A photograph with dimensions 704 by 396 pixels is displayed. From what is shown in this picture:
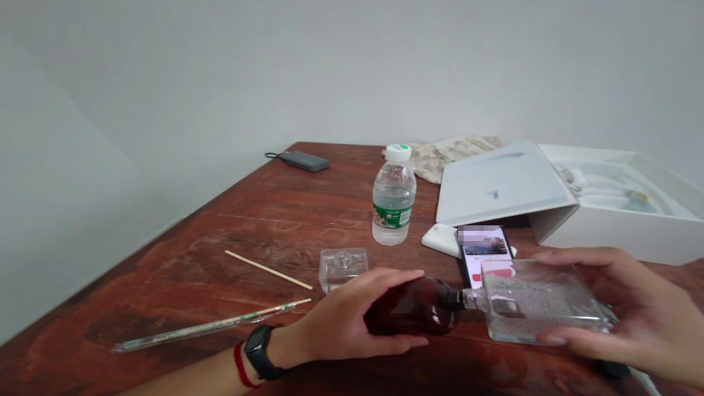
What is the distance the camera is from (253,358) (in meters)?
0.204

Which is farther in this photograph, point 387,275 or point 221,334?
point 221,334

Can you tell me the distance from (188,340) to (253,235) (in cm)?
23.8

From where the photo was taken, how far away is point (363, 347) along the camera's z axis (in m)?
0.202

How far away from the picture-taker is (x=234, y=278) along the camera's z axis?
37.9cm

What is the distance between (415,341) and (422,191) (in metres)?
0.466

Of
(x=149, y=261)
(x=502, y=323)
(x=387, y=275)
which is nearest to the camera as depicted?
(x=502, y=323)

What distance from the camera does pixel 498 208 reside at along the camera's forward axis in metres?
0.407

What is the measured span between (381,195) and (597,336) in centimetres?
28.5

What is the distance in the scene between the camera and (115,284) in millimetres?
380

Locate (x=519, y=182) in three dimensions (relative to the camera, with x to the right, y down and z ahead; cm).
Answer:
(30.4, -3.5, 43.5)

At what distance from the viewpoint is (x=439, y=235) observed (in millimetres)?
414

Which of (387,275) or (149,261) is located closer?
(387,275)

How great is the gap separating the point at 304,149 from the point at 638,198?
0.854 metres

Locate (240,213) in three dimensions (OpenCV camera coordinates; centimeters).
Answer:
(-23.9, 4.9, 54.6)

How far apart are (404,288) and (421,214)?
31.6 cm

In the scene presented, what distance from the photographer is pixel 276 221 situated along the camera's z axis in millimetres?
517

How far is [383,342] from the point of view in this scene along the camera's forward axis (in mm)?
202

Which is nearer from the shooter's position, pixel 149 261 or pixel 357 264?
pixel 357 264

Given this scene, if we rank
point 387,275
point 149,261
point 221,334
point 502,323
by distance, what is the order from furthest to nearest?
point 149,261 → point 221,334 → point 387,275 → point 502,323

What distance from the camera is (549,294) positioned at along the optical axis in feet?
0.646

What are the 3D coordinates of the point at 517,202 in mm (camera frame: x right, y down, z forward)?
(279, 10, 397)

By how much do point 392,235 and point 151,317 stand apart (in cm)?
38.2
